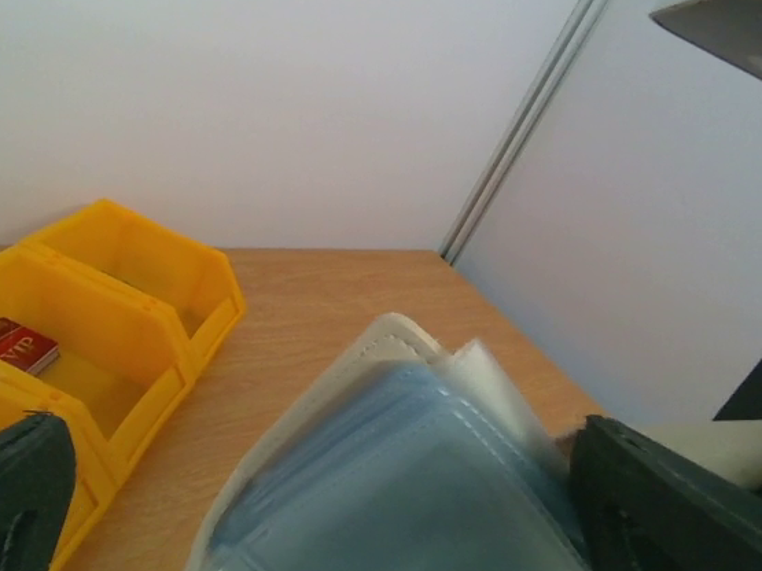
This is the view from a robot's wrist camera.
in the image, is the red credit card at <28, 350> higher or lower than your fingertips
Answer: Higher.
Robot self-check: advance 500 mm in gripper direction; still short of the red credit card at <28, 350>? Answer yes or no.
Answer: No.
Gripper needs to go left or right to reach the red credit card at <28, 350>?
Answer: Left.
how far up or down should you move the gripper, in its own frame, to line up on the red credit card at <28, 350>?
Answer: Down 179 mm.
